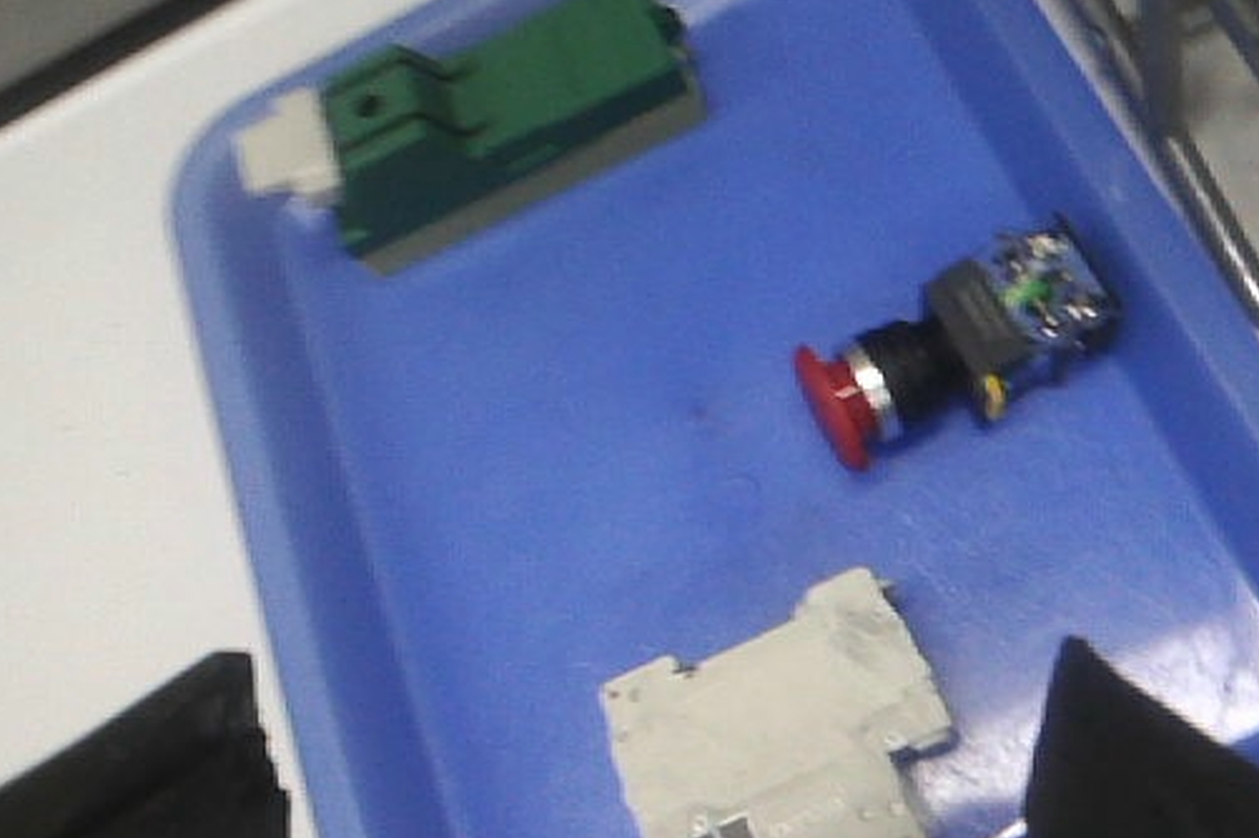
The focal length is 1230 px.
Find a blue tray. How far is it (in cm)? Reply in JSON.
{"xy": [530, 460], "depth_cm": 36.6}
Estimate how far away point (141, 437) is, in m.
0.413
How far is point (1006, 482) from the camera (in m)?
0.325
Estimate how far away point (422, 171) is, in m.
0.367
